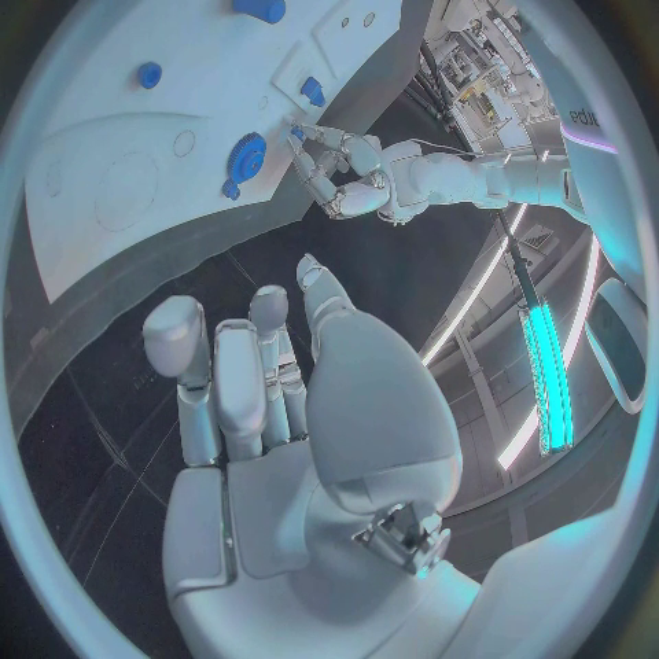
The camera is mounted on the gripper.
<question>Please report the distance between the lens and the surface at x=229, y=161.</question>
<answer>0.178 m</answer>
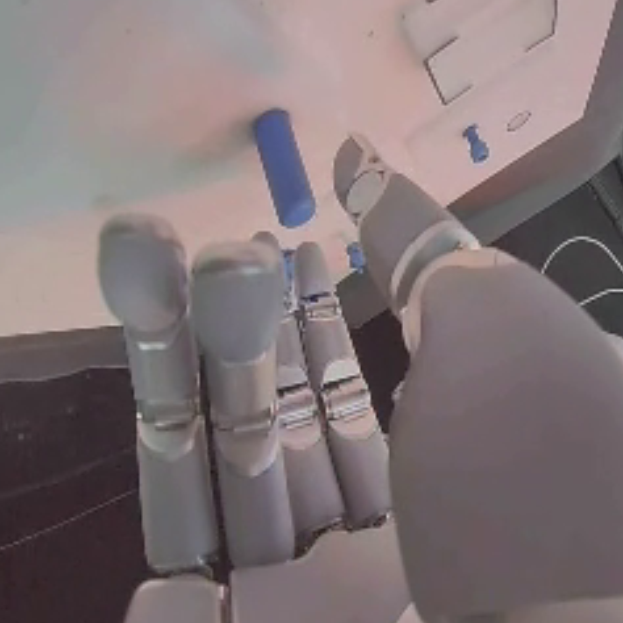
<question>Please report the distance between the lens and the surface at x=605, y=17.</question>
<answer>0.144 m</answer>
